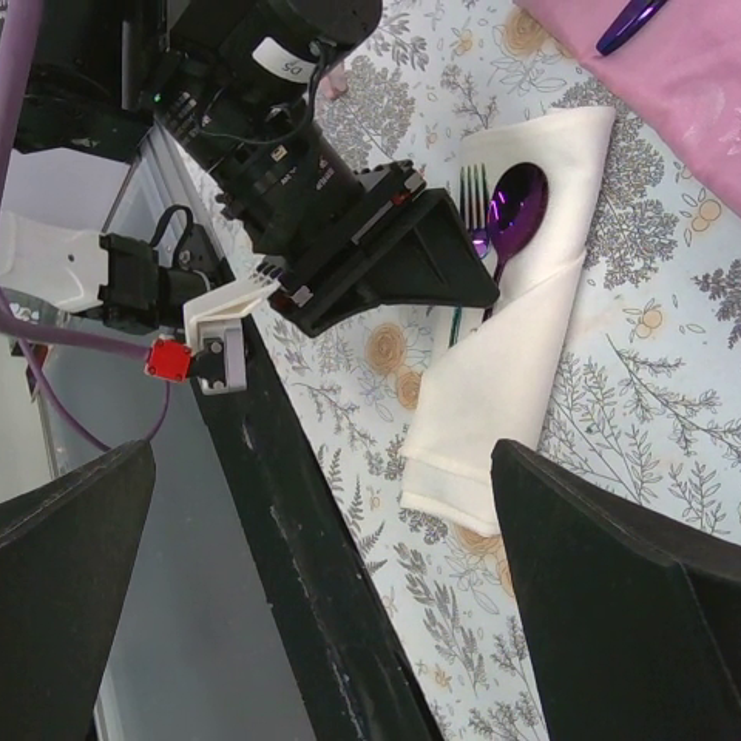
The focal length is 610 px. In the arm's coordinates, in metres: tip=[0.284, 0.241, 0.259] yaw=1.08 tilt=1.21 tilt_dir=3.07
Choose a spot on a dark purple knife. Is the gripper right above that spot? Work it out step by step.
Dark purple knife: pixel (629, 23)
Spot straight below the gripper: (669, 462)
Error right in the picture ≈ 0.004 m
Error up in the picture ≈ 0.243 m
Picture right, in the arm's axes = (cos(yaw), sin(yaw)) = (cos(1.08), sin(1.08)) = (0.471, 0.882)
Picture up, in the arm's axes = (-sin(yaw), cos(yaw)) = (-0.882, 0.471)
Move = error right · picture right + error up · picture up = 0.004 · (0.471, 0.882) + 0.243 · (-0.882, 0.471) = (-0.212, 0.118) m
Target = tip + move = (0.284, 0.241) + (-0.212, 0.118) = (0.072, 0.359) m
Distance to move = √((-0.212)² + 0.118²) = 0.243 m
Lined up (within 0.02 m)? 0.243 ≥ 0.02, so no
